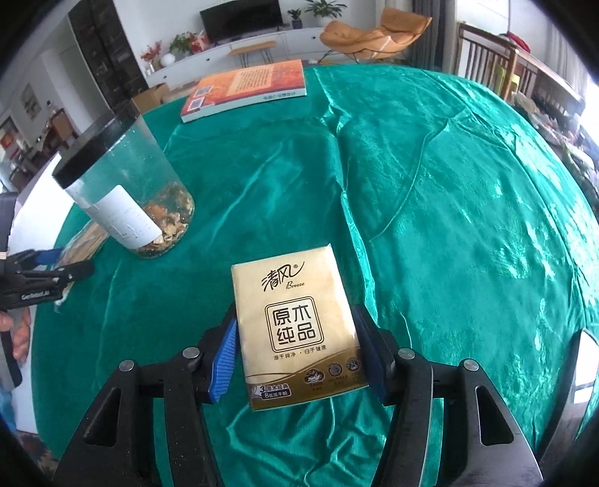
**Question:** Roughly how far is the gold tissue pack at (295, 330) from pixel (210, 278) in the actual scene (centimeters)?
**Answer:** around 9.2 centimeters

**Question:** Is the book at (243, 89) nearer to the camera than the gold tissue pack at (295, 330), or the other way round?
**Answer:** the gold tissue pack

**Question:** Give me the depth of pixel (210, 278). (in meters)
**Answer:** around 0.160 meters

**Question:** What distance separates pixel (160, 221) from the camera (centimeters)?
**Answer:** around 15.9 centimeters

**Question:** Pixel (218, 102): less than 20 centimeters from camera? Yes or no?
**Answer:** no

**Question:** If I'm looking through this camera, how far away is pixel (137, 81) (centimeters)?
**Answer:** around 188.2 centimeters

